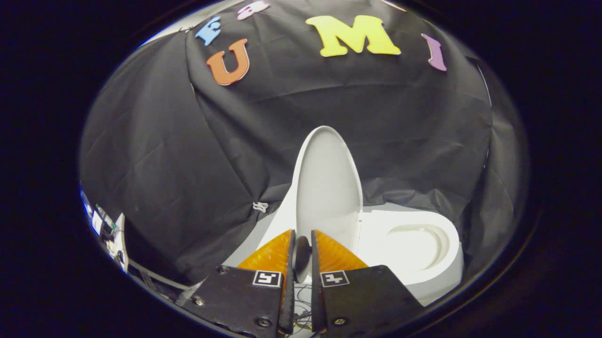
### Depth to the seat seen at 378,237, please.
18 inches.

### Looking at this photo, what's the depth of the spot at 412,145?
31 inches.

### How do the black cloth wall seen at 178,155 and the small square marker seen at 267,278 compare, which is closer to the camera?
The small square marker.

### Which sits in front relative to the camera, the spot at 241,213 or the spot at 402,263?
The spot at 402,263.

